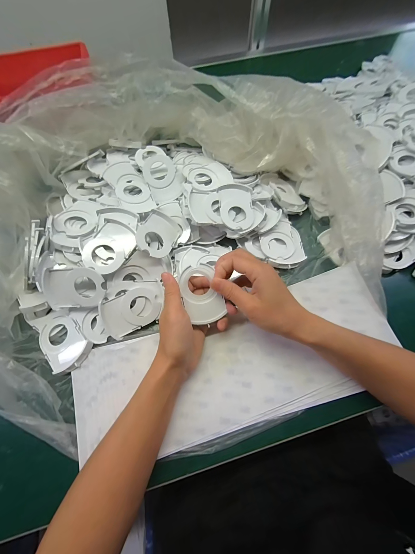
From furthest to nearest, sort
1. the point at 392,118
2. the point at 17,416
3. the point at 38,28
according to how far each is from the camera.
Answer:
the point at 38,28
the point at 392,118
the point at 17,416

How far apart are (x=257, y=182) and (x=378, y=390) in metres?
0.352

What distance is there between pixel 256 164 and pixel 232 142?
0.056m

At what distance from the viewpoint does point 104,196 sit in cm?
37.3

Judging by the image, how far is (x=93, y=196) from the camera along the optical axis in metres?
0.383

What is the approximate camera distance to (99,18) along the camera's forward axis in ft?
2.537

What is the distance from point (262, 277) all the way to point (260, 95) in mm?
292

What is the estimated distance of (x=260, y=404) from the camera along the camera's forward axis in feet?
0.883

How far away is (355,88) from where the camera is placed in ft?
1.547

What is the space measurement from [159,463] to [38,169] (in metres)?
0.438

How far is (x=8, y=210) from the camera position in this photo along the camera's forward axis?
1.039 feet

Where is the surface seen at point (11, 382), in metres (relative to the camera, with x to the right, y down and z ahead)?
(-0.232, 0.124, 0.257)

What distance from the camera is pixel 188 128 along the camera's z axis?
37.9 centimetres

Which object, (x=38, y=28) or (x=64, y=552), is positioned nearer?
(x=64, y=552)

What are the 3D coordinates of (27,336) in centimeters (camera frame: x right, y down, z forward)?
(-25.7, 8.5, 31.0)

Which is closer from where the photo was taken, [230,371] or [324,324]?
[324,324]

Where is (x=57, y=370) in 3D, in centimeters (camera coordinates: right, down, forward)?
(-20.1, 12.5, 29.2)

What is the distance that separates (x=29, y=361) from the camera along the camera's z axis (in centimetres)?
30.0

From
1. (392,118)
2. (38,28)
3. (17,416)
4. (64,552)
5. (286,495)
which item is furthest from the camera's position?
(38,28)

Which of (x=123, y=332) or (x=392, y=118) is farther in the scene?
(x=392, y=118)

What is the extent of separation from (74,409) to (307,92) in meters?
0.556

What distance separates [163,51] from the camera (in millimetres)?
840

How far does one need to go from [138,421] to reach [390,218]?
43.4 cm
